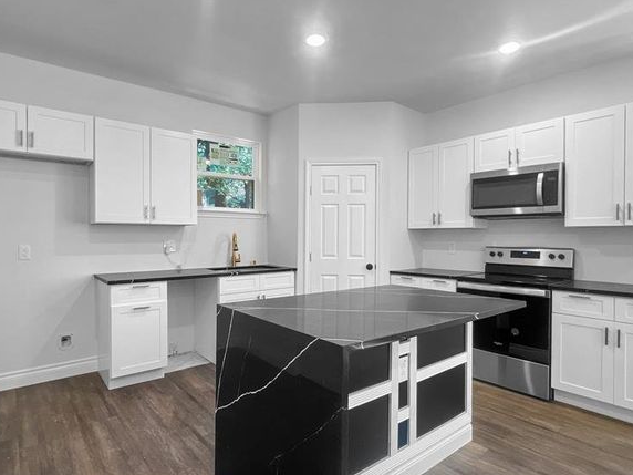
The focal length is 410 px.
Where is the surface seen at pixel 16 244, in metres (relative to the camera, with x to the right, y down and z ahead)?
(-2.53, 0.06, 3.36)

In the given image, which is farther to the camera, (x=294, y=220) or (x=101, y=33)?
(x=294, y=220)

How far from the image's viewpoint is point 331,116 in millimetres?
4614

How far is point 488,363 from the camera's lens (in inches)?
140

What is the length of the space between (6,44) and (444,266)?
4.52 meters

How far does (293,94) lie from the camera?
4357mm

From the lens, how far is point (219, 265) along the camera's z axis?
4.59 meters

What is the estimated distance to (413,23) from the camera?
9.92ft

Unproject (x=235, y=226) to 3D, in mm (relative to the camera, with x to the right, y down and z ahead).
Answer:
(-951, -115, 4742)

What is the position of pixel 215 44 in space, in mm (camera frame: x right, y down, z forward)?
(-795, -1486, 3282)

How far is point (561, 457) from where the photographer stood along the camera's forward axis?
7.78 ft

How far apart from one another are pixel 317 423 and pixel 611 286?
2.88 m

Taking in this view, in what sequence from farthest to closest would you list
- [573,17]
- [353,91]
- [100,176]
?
[353,91] → [100,176] → [573,17]

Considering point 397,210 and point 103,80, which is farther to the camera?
point 397,210

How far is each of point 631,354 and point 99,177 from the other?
430cm

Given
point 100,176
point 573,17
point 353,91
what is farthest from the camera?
point 353,91

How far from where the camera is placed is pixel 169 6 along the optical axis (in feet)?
9.03

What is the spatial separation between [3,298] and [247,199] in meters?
2.59

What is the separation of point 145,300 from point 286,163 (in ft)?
7.22

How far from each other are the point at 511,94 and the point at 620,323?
2.42m

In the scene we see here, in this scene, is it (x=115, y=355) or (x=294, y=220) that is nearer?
(x=115, y=355)

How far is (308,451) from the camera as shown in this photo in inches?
58.9

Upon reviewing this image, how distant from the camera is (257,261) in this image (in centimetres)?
493
